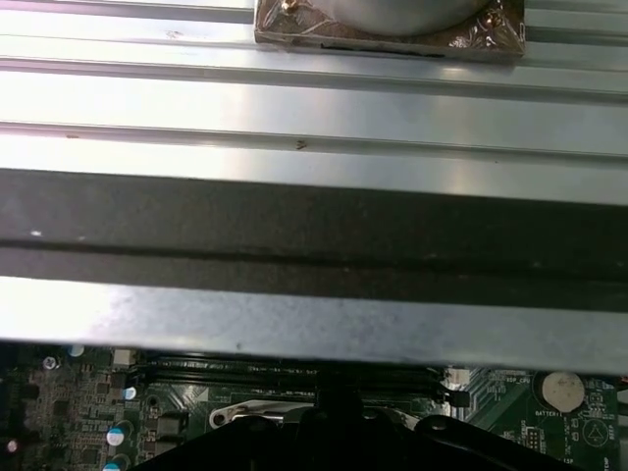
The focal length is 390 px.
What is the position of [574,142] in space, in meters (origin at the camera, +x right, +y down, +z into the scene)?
(0.158, -0.058, 0.231)

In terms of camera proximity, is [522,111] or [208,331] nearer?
[208,331]

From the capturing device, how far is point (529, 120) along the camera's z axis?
23.1 centimetres

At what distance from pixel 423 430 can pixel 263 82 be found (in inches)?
7.93

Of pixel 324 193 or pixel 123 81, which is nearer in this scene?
pixel 324 193

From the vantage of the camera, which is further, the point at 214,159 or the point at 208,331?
the point at 214,159

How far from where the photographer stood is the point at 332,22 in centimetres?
22.5

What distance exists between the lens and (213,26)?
23.3 cm

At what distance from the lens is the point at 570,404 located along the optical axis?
17.9 centimetres

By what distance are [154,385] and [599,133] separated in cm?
28.5

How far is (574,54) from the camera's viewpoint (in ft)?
0.782

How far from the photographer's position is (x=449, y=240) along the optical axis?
4.2cm

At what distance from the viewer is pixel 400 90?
0.233 metres

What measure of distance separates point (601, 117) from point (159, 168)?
267mm

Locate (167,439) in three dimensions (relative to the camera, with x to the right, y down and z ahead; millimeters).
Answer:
(-66, 91, 176)

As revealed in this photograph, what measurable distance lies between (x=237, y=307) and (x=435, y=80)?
230 millimetres

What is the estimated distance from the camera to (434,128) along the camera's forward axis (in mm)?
231

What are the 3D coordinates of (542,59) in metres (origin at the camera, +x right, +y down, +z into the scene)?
(0.141, -0.111, 0.236)

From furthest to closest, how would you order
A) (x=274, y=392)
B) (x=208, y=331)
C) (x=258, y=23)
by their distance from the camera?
(x=258, y=23)
(x=274, y=392)
(x=208, y=331)

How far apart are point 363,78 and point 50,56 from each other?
186 millimetres

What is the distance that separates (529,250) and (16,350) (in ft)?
0.732

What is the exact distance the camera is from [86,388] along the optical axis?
0.598 ft

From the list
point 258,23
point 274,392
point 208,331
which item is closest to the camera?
point 208,331
